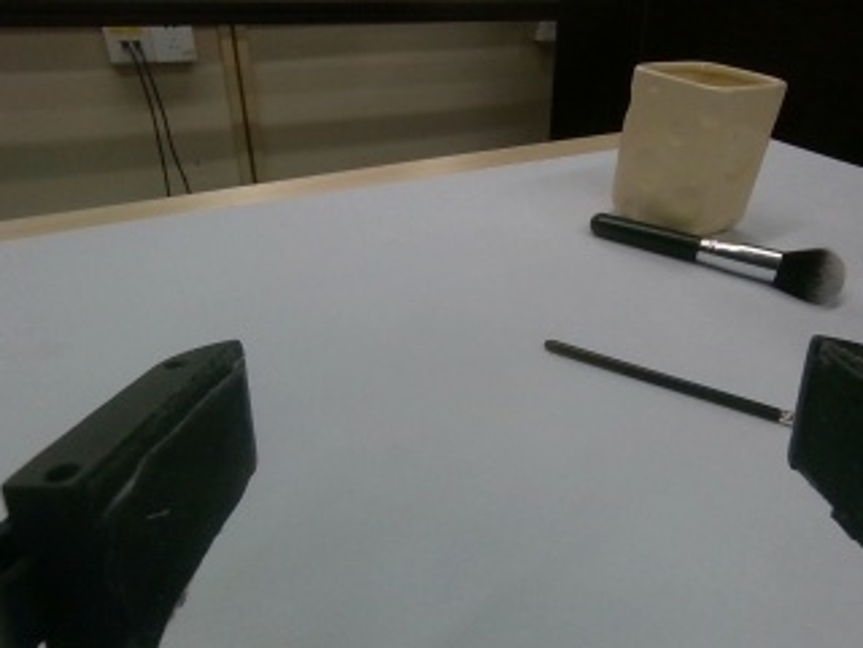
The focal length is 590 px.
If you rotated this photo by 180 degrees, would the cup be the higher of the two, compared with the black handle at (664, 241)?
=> no
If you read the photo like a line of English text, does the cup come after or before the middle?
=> after
